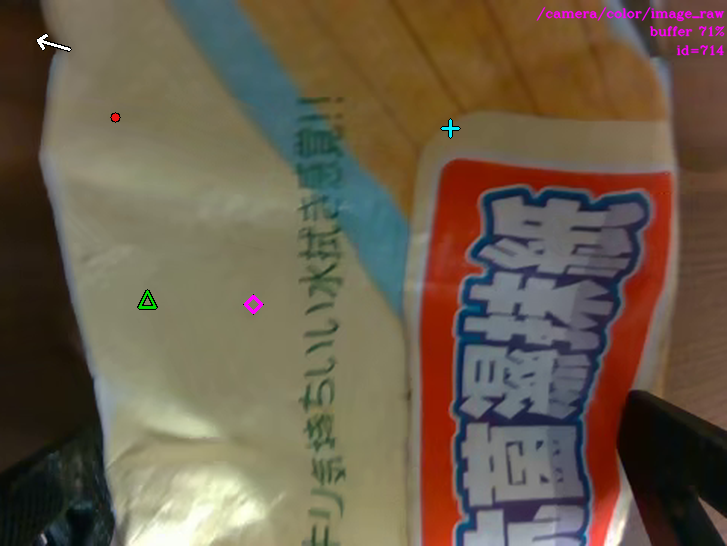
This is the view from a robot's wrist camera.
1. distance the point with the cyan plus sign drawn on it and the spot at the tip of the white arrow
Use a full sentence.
The point with the cyan plus sign drawn on it and the spot at the tip of the white arrow are 7.9 centimeters apart.
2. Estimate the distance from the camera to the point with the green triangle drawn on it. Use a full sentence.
Measured from the camera, the point with the green triangle drawn on it is 9.4 centimeters away.
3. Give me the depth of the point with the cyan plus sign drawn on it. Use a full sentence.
Relative to the camera, the point with the cyan plus sign drawn on it sits at a depth of 10.8 centimeters.
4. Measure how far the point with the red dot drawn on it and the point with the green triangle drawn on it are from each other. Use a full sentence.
The Euclidean distance from the point with the red dot drawn on it to the point with the green triangle drawn on it measures 3.4 centimeters.
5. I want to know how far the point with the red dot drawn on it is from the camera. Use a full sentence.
Seen from the camera, the point with the red dot drawn on it lies at a depth of 8.7 centimeters.
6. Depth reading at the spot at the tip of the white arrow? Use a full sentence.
The spot at the tip of the white arrow is at a depth of 8.0 centimeters.
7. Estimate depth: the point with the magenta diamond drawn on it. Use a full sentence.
In camera coordinates, the point with the magenta diamond drawn on it has a depth of 9.8 centimeters.
